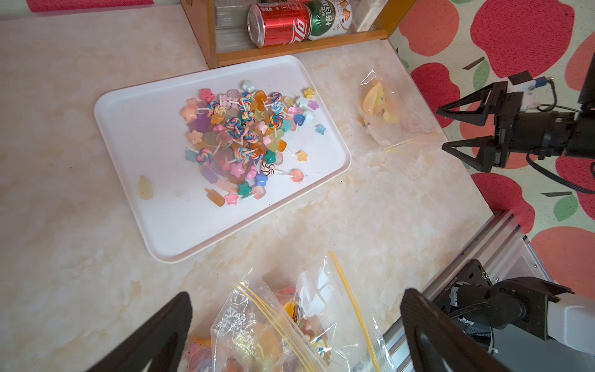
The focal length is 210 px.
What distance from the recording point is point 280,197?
375 millimetres

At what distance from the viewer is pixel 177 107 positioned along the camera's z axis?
0.359m

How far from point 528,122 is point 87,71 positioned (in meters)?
0.665

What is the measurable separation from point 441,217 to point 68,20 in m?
0.798

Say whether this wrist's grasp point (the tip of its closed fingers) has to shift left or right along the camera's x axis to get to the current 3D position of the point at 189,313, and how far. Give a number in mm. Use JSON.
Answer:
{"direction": "left", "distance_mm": 47}

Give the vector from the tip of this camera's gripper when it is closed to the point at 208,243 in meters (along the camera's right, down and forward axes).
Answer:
(-0.130, 0.037, 0.221)

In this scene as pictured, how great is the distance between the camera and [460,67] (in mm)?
542

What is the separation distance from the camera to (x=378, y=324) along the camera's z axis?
37.0 centimetres

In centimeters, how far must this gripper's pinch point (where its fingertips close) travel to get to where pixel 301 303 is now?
18.9

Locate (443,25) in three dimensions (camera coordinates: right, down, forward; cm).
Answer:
(39.1, -38.3, 54.0)

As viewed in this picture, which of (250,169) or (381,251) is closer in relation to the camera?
(250,169)

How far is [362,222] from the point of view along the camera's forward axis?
41.4 centimetres

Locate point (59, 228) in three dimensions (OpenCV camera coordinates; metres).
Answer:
(-0.308, 0.056, 0.273)

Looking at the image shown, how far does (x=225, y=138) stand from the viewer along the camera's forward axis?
343mm

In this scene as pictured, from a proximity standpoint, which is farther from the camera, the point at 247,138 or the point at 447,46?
the point at 447,46

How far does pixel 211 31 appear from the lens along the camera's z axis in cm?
32.1

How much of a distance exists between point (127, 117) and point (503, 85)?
590mm

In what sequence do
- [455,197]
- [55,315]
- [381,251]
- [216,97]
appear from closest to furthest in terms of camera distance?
[55,315]
[216,97]
[381,251]
[455,197]

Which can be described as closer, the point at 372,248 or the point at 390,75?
the point at 372,248

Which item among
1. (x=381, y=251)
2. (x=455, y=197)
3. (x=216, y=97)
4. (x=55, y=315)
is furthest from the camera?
(x=455, y=197)

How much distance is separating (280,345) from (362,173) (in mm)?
327

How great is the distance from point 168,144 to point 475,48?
2.339 feet

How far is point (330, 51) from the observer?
0.512 metres

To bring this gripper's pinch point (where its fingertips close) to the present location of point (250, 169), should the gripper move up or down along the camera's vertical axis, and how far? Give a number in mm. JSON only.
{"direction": "up", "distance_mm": 71}

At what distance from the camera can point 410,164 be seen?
495 mm

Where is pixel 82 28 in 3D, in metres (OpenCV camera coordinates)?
(-0.353, -0.242, 0.348)

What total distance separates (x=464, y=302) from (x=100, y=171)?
0.655m
